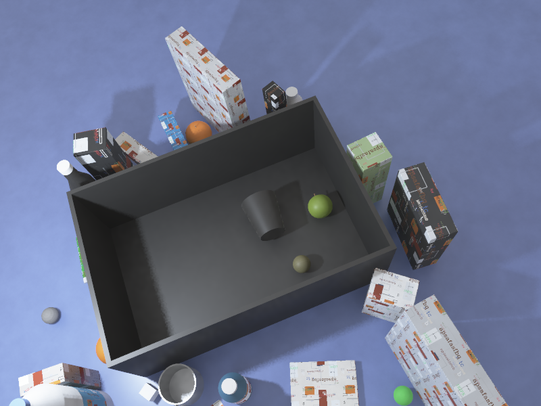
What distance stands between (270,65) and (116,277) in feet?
2.425

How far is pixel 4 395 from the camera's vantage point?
114.8cm

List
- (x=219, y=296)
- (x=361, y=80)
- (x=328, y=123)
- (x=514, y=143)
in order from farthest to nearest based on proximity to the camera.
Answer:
1. (x=361, y=80)
2. (x=514, y=143)
3. (x=219, y=296)
4. (x=328, y=123)

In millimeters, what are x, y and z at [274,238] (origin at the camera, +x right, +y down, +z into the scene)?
(9, 87, 1218)

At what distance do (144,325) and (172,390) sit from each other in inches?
6.56

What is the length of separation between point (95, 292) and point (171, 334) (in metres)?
0.240

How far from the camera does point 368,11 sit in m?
1.502

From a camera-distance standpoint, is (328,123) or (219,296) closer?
(328,123)

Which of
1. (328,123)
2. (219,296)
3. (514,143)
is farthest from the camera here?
(514,143)

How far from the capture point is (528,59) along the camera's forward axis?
137.6 cm

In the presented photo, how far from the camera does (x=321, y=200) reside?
119.7 cm

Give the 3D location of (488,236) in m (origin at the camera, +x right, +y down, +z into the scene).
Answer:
(0.523, 0.080, 1.186)

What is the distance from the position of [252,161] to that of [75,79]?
2.163ft

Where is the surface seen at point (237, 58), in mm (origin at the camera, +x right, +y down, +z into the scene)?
(-98, -432, 1479)

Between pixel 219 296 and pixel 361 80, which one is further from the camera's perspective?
pixel 361 80

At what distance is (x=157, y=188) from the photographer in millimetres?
1205

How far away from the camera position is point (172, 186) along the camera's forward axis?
1.224 metres

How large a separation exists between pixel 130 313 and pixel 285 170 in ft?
1.728

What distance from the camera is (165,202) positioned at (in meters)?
1.280

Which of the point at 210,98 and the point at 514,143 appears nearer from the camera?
the point at 210,98

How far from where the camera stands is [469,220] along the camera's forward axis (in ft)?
3.956

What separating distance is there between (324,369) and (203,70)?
0.717 m

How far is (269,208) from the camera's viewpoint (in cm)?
118.0
